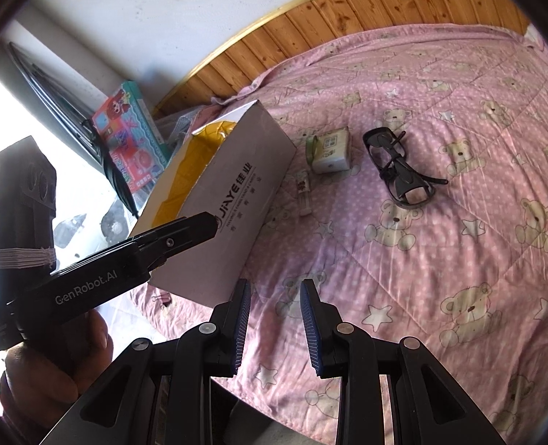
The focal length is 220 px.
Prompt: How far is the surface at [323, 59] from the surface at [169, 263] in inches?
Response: ~26.7 inches

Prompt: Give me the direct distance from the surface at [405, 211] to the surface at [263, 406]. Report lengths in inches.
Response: My estimate is 10.6 inches.

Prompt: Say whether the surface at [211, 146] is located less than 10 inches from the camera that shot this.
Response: no

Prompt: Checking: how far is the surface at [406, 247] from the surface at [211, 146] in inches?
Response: Somewhere around 17.5 inches.

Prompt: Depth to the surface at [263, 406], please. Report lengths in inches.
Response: The surface at [263, 406] sits about 7.3 inches away.

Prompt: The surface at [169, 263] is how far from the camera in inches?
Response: 9.1 inches from the camera.

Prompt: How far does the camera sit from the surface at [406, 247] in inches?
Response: Looks like 7.7 inches.

